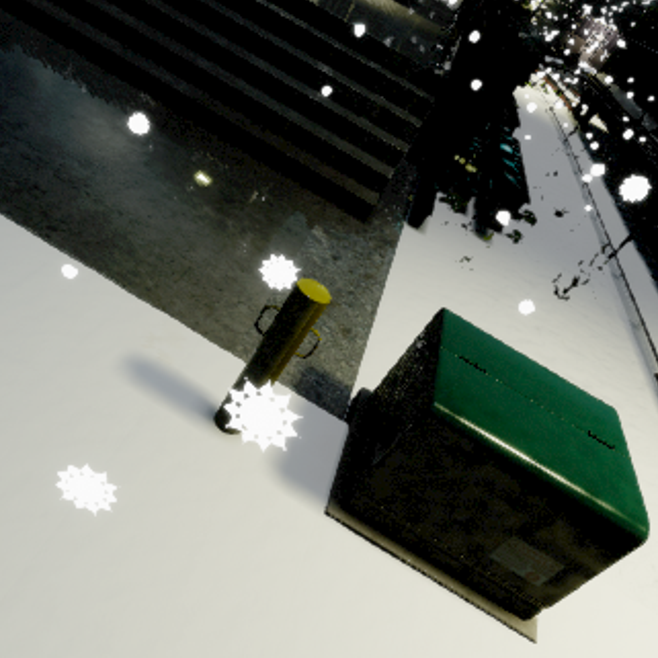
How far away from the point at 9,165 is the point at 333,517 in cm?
405

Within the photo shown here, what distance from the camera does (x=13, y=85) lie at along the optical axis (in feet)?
21.6

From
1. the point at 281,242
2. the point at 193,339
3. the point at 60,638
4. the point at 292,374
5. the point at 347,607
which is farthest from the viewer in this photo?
the point at 281,242

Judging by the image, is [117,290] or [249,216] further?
[249,216]

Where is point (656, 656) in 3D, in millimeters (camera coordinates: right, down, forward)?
(2146, 2231, 4836)

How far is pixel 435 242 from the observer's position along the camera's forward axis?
9.59 metres

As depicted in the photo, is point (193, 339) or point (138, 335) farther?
point (193, 339)

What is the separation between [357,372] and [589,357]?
443 cm

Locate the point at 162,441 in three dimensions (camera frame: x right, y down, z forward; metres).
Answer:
(-1.02, 0.69, 3.85)

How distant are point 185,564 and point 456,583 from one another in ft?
5.98

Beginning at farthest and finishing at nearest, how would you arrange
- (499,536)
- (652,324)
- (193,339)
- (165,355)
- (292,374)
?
(652,324), (292,374), (193,339), (165,355), (499,536)

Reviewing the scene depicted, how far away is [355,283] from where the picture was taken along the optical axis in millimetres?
7131

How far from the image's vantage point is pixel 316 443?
4610mm

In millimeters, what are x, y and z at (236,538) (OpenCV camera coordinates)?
(-531, 1178, 3595)

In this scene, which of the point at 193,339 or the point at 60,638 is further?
the point at 193,339

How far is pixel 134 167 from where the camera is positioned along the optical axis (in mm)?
6567

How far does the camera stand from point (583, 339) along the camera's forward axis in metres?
9.53

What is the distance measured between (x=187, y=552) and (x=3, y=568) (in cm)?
97

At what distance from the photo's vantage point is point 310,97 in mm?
9009

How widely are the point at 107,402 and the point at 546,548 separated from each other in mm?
2701

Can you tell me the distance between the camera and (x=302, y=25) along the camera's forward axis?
9.67m

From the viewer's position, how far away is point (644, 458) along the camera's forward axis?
7.59m

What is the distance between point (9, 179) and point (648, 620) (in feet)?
19.6
